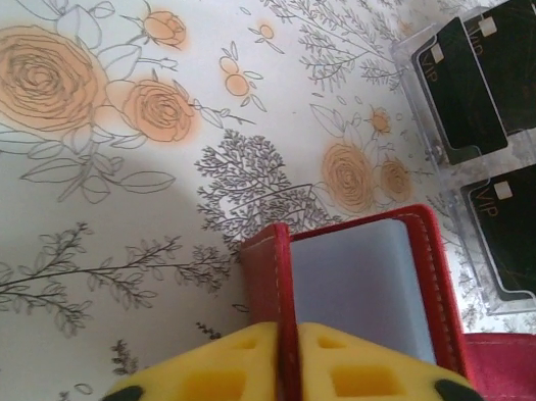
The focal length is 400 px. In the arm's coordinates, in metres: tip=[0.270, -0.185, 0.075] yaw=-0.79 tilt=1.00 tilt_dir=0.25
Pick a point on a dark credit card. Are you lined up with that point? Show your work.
Dark credit card: pixel (517, 208)
Spot straight below the gripper: (180, 343)
Offset right in the picture ~ 0.211 m
Offset up in the picture ~ 0.081 m
Picture right, in the arm's axes = (cos(yaw), sin(yaw)) = (cos(-0.79), sin(-0.79)) = (0.704, -0.710)
Picture up, in the arm's axes = (-sin(yaw), cos(yaw)) = (0.710, 0.704)
Move = offset right * picture right + offset up * picture up = 0.211 * (0.704, -0.710) + 0.081 * (0.710, 0.704) = (0.206, -0.093) m
Target = tip + move = (0.270, -0.185) + (0.206, -0.093) = (0.476, -0.278) m
Distance to move = sqrt(0.206**2 + (-0.093)**2) = 0.226 m
Lined up (within 0.02 m)? 0.226 >= 0.02, so no
